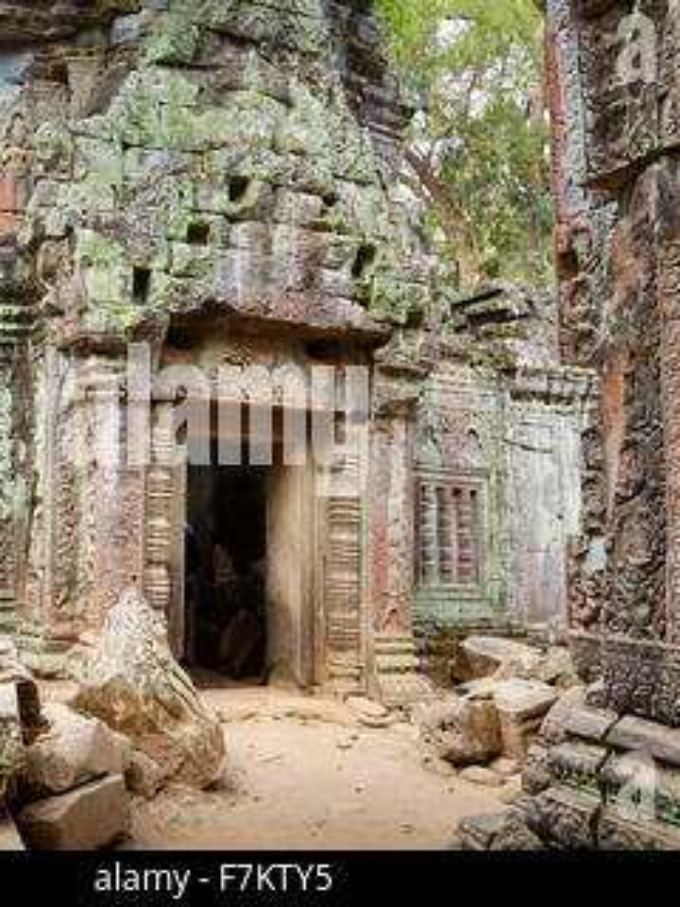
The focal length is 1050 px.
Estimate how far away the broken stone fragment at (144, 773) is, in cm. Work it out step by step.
Edge pixels: (143, 751), (143, 797)
Actual span ≈ 23.5 cm
Apparent span = 797 − 751 = 46 px
Distance = focal length × actual span / apparent span = 1050 × 23.5 / 46 = 536.4 cm
